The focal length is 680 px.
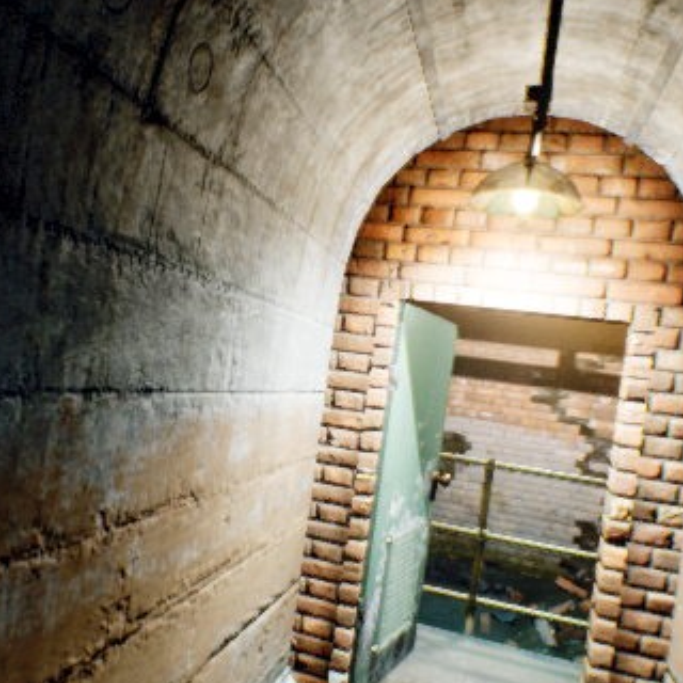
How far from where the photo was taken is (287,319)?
2.79 metres

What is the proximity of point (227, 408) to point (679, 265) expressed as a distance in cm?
220

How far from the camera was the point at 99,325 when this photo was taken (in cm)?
149

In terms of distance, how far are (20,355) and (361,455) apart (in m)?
2.39

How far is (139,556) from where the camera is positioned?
1.80m

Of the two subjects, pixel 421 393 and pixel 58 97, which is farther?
pixel 421 393

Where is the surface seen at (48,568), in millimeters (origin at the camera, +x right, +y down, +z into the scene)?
(-634, 489, 1405)

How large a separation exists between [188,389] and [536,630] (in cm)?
637

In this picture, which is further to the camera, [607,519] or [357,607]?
[357,607]

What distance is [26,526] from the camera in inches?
52.0

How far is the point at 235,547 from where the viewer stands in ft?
8.28

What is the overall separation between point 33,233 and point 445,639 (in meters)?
4.33

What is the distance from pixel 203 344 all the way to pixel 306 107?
0.92m

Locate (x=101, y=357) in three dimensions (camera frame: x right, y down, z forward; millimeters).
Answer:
(-552, 37, 1512)

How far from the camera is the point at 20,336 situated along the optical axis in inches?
48.8

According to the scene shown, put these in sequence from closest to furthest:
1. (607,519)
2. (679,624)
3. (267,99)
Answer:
(267,99) < (679,624) < (607,519)

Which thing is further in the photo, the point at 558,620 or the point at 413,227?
the point at 558,620

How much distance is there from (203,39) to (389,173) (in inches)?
75.3

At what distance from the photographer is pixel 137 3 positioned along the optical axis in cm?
141

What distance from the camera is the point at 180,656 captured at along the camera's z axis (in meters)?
2.14

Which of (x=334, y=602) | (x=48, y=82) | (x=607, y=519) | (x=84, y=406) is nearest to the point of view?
(x=48, y=82)

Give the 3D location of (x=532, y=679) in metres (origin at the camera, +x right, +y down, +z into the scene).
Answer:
(1.16, 2.09, 4.29)

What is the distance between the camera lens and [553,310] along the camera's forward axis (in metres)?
3.31
